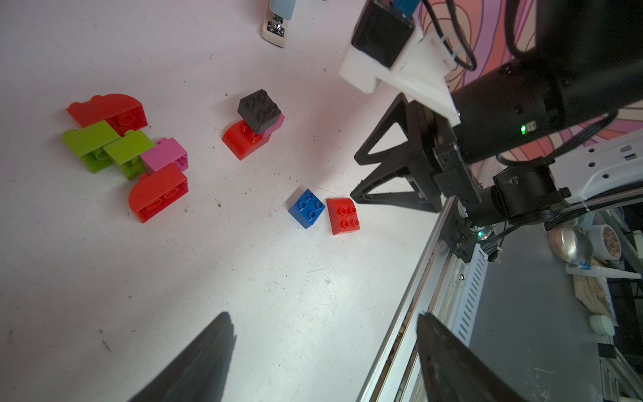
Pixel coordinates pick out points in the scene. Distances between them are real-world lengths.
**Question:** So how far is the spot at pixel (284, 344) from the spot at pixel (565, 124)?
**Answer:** 28.3 cm.

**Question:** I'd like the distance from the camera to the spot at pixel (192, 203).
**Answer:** 23.0 cm.

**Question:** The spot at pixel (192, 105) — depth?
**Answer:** 26.4 cm.

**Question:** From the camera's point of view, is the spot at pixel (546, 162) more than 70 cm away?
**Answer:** No.

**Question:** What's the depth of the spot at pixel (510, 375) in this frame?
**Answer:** 35.9 cm.

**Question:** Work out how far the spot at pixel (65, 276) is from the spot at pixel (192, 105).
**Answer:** 18.8 cm.

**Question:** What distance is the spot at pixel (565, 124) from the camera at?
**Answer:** 15.0 cm.

